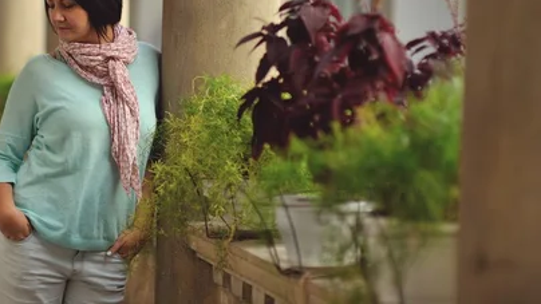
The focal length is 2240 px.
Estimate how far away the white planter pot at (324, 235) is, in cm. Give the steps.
Edges: (274, 207), (373, 207)
Actual span ≈ 22.6 cm
Apparent span = 373 - 274 = 99 px
Distance = focal length × actual span / apparent span = 2240 × 22.6 / 99 = 511.4 cm
